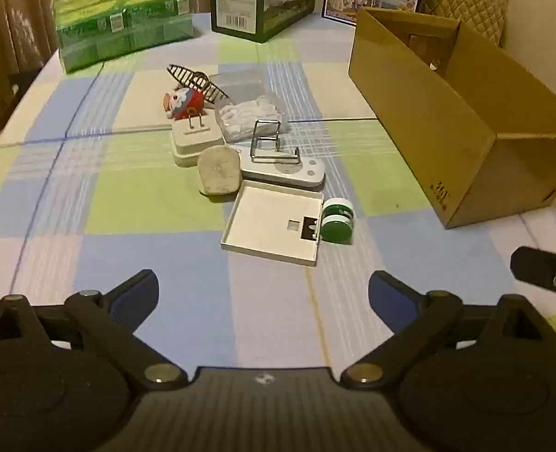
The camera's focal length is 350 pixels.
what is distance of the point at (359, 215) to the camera Roughly 0.353 metres from the viewpoint.
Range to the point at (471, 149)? It's roughly 0.281 metres from the lens.
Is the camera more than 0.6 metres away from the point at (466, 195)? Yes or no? no
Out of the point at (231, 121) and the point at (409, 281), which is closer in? The point at (409, 281) sits closer.
